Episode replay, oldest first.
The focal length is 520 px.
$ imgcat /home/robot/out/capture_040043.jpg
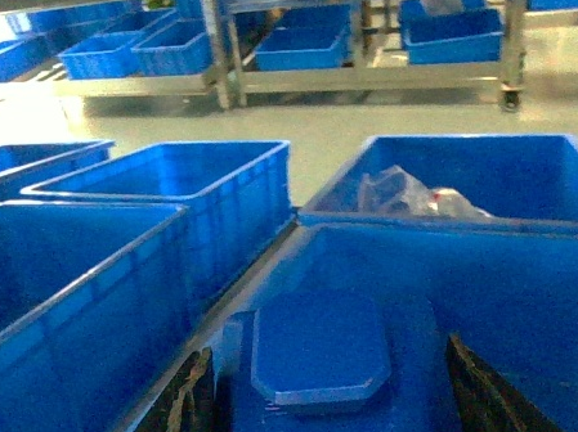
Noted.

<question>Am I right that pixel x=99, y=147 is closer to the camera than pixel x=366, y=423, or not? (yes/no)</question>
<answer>no</answer>
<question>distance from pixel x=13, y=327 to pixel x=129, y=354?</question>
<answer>approximately 16.1 centimeters</answer>
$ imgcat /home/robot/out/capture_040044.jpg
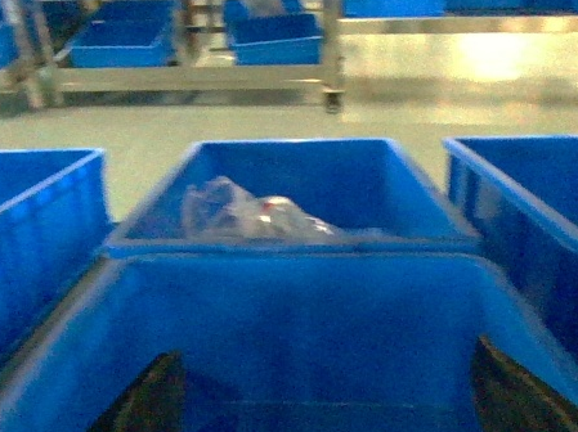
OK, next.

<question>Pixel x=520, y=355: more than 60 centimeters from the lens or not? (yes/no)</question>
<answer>no</answer>
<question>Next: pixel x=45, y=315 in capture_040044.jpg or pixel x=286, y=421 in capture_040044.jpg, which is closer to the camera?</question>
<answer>pixel x=286, y=421 in capture_040044.jpg</answer>
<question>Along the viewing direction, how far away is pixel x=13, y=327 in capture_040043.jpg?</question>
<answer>approximately 38.4 centimeters</answer>
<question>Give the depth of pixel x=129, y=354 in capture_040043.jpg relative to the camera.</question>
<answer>approximately 52.8 centimeters</answer>
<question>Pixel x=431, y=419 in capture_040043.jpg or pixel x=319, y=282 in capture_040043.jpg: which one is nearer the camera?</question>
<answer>pixel x=431, y=419 in capture_040043.jpg</answer>
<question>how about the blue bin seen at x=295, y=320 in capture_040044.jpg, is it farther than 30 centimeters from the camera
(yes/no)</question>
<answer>yes</answer>
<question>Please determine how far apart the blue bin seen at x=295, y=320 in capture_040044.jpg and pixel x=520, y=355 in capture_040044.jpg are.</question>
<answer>approximately 19.4 centimeters</answer>
